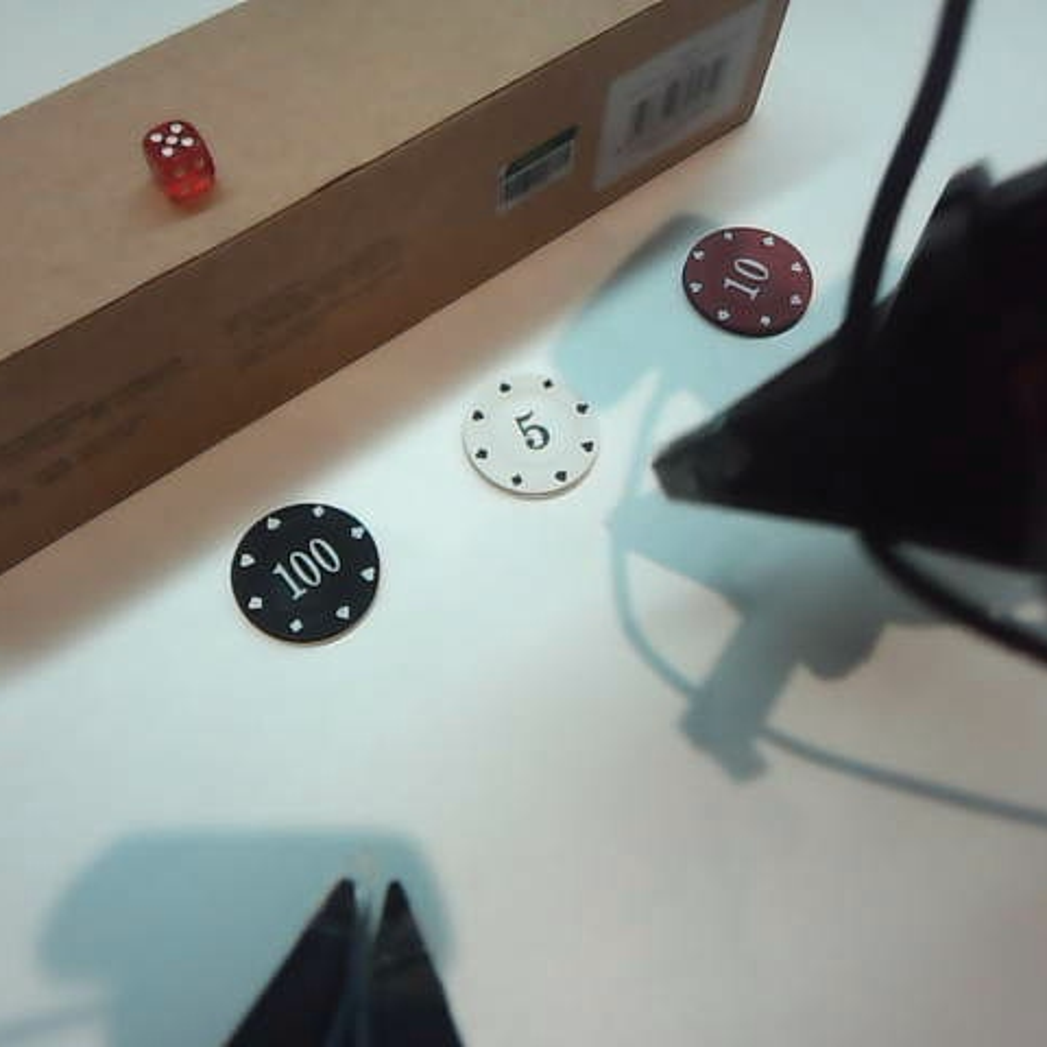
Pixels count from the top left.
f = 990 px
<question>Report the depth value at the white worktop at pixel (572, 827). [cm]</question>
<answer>23.3 cm</answer>
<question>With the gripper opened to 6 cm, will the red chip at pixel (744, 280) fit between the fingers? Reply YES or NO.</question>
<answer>YES</answer>
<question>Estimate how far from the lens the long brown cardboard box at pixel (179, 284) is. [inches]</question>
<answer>8.7 in</answer>
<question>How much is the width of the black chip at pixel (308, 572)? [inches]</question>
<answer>1.5 in</answer>
